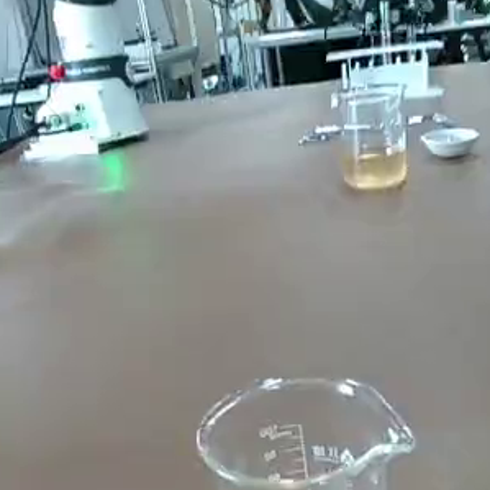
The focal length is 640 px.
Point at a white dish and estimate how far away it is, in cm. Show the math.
Location: (449, 143)
Opposite edges: (423, 143), (474, 143)
Size in pixels = 474 - 423 = 51 px
Physical size: about 5.9 cm
Depth = focal length * physical size / size in pixels = 640 * 5.9 / 51 = 74.0 cm
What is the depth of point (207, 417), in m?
0.332
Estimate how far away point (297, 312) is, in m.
0.433
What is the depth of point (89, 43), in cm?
108.2
